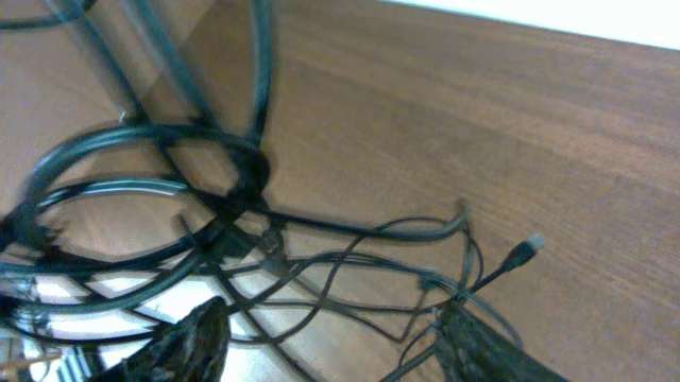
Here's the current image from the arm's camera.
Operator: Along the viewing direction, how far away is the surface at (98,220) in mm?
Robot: 693 millimetres
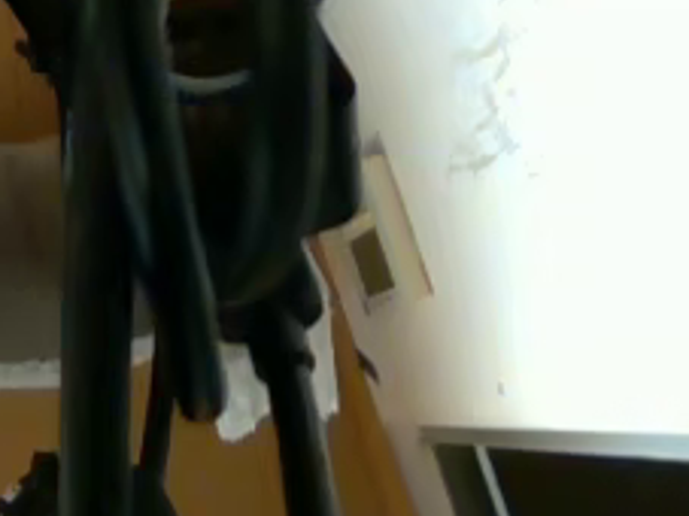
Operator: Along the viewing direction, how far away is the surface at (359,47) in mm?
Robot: 801 millimetres
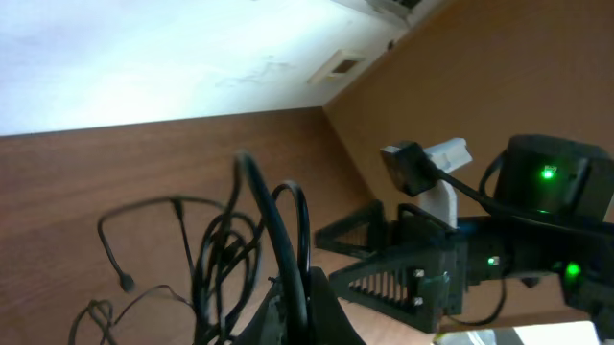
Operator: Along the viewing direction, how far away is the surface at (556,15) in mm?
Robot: 706 millimetres
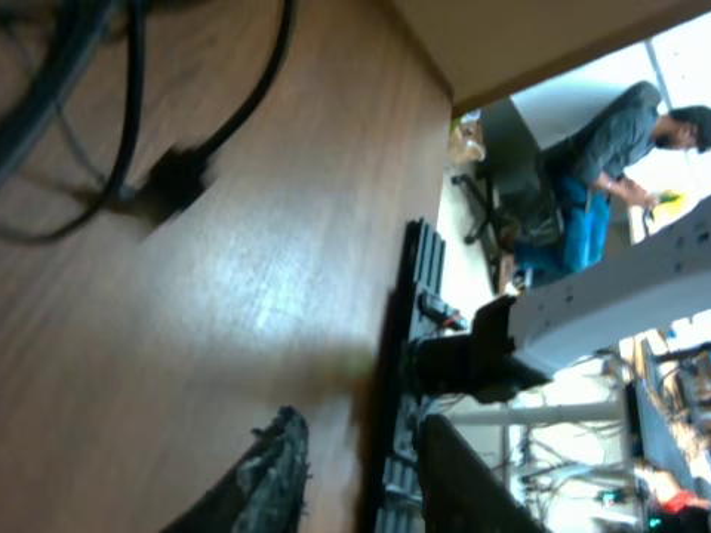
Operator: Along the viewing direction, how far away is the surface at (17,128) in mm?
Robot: 303 millimetres
